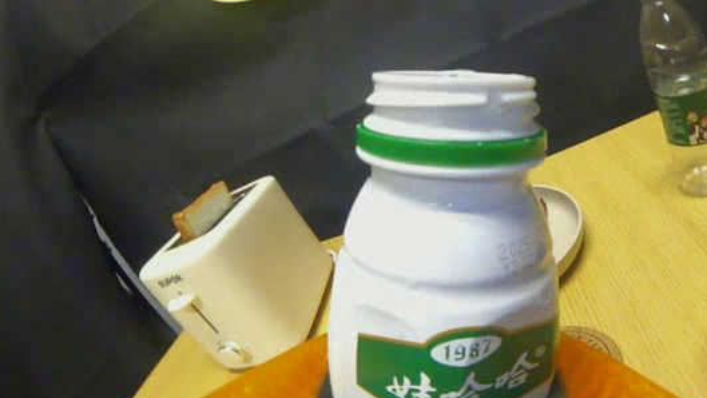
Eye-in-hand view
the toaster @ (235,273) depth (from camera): 40 cm
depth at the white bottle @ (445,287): 8 cm
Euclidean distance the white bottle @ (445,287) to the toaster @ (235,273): 34 cm
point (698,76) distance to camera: 27 cm
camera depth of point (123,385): 76 cm
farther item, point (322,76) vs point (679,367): point (322,76)
